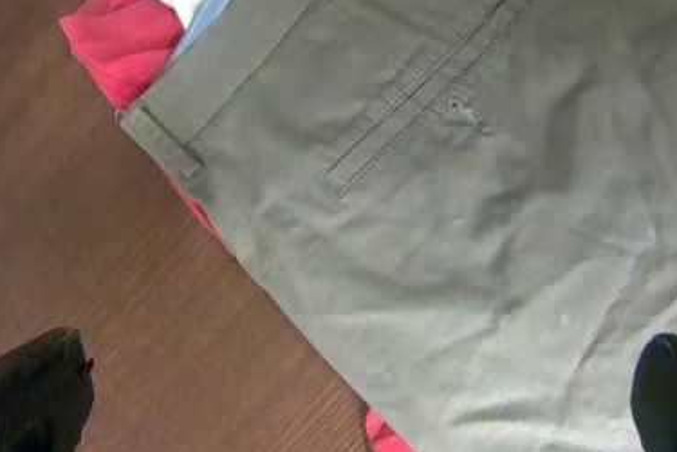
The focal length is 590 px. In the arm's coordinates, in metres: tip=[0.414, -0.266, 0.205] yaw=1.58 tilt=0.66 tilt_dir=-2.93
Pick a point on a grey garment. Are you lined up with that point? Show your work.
Grey garment: at (533, 156)
Spot straight below the gripper: (423, 304)
Gap right in the picture: about 0.052 m
Gap up in the picture: about 0.066 m
Picture right, in the arm's axes = (cos(yaw), sin(yaw)) = (cos(1.58), sin(1.58)) = (-0.009, 1.000)
Picture up, in the arm's axes = (-sin(yaw), cos(yaw)) = (-1.000, -0.009)
Move = gap right * picture right + gap up * picture up = 0.052 * (-0.009, 1.000) + 0.066 * (-1.000, -0.009) = (-0.066, 0.051) m
New position = tip + move = (0.414, -0.266) + (-0.066, 0.051) = (0.348, -0.215) m
Distance to move = sqrt((-0.066)^2 + 0.051^2) = 0.083 m
Lined up (within 0.02 m)? 0.083 >= 0.02, so no
